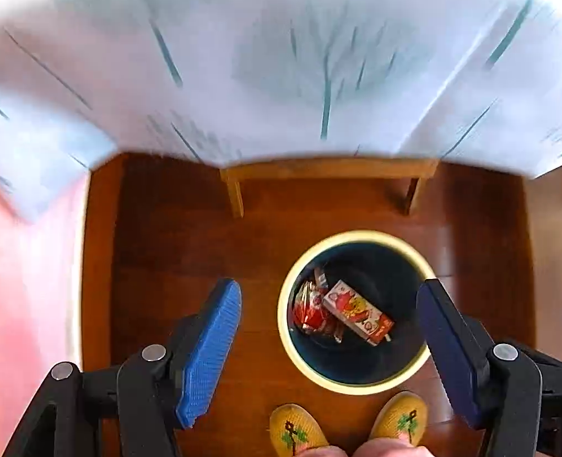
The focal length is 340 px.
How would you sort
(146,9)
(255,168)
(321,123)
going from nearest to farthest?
(146,9) < (321,123) < (255,168)

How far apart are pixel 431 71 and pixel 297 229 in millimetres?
635

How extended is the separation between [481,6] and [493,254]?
0.823 m

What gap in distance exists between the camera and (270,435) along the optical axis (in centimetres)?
68.4

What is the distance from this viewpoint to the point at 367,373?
517 millimetres

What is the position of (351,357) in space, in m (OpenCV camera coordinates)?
(0.131, 0.253, 0.617)

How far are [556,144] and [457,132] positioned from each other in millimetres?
107

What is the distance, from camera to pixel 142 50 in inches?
5.41

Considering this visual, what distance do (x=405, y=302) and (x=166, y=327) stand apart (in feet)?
1.729

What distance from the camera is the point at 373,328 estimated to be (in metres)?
0.624

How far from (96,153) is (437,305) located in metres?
0.277

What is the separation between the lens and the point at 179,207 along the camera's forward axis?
0.790 m

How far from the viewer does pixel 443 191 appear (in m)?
0.793

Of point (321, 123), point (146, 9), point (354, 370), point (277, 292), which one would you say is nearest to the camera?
point (146, 9)

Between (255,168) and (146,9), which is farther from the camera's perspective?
(255,168)

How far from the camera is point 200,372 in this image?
8.2 cm

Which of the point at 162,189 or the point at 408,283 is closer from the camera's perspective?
the point at 408,283

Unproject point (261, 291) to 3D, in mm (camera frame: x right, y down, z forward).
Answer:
(-44, 142, 754)

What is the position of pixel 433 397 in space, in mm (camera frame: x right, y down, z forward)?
(355, 423, 694)

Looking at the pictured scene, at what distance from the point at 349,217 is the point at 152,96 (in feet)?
2.152

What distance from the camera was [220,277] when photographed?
761 millimetres

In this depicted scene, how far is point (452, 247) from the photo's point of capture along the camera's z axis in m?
0.767

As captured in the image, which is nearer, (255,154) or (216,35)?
(216,35)
